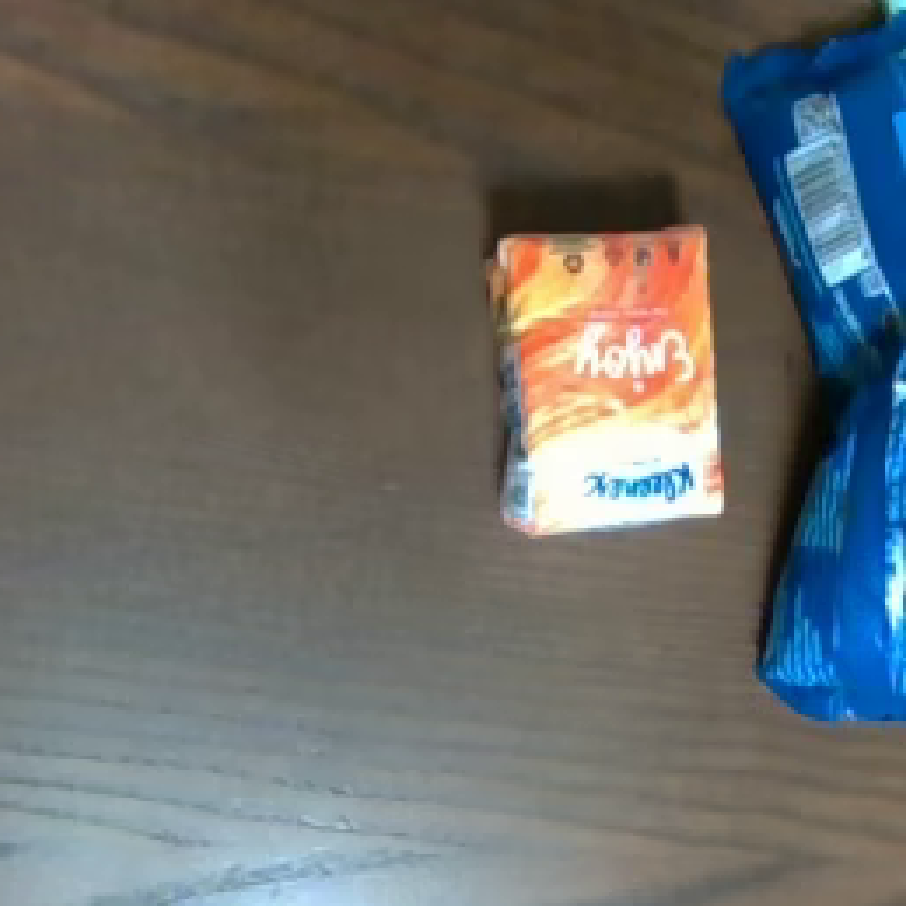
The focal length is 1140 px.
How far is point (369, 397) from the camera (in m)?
0.298
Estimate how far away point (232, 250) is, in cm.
28.4
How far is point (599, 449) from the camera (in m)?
0.278
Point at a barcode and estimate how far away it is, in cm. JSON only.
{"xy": [823, 180], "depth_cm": 29.0}
